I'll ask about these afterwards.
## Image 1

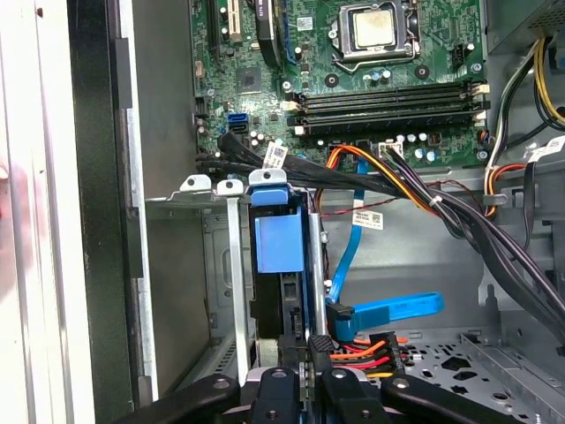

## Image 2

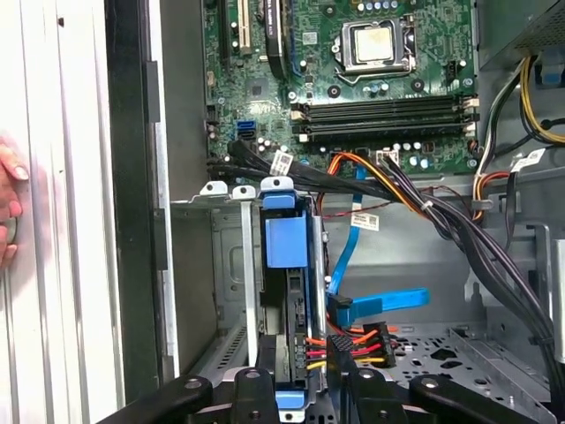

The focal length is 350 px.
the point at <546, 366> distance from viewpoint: 7.8 in
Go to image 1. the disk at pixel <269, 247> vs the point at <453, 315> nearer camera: the disk at pixel <269, 247>
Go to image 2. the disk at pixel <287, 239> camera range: 7.3 in
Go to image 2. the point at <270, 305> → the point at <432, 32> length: 11.2 in
